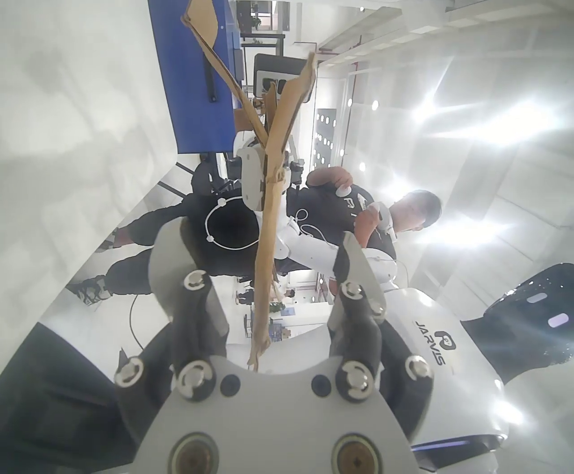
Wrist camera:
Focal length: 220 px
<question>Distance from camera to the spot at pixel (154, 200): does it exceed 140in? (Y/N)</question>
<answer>N.</answer>
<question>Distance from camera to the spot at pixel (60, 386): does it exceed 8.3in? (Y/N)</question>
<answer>Y.</answer>
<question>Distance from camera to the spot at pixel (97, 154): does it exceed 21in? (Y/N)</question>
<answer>N.</answer>
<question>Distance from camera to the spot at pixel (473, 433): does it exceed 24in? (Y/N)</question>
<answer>N.</answer>
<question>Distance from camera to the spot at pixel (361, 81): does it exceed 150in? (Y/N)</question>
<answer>Y.</answer>
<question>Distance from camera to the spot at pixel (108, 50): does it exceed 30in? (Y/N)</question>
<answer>N.</answer>
